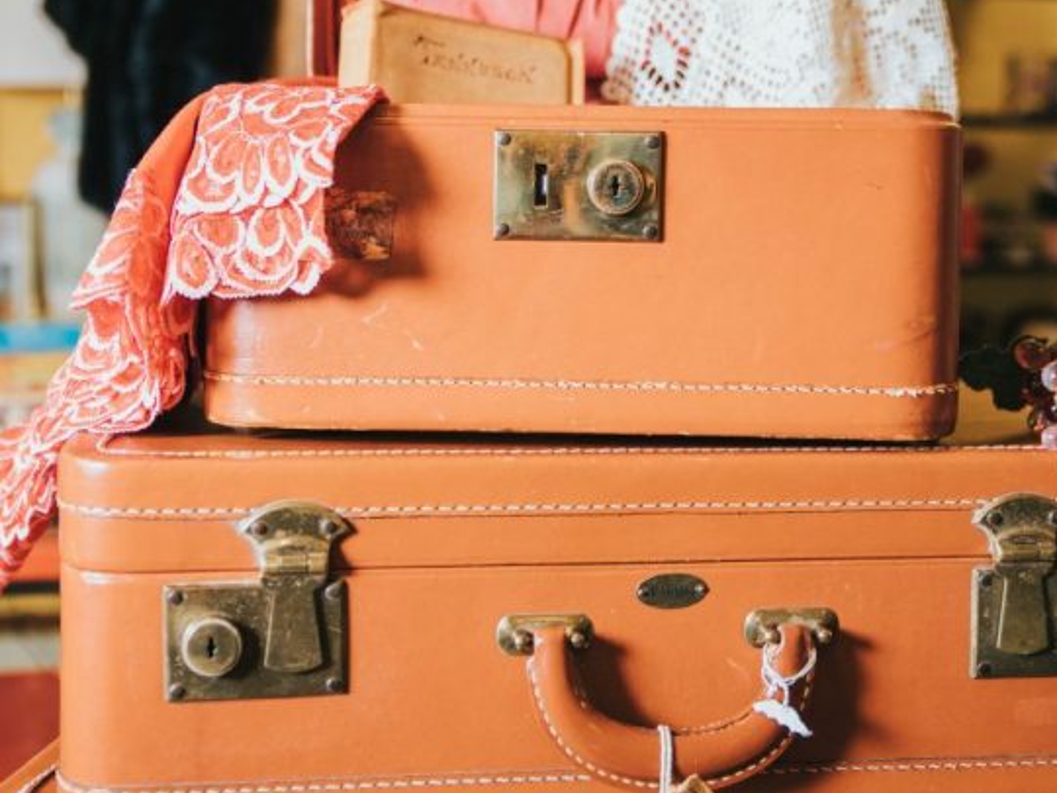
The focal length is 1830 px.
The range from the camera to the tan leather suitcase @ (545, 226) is 819 millimeters.
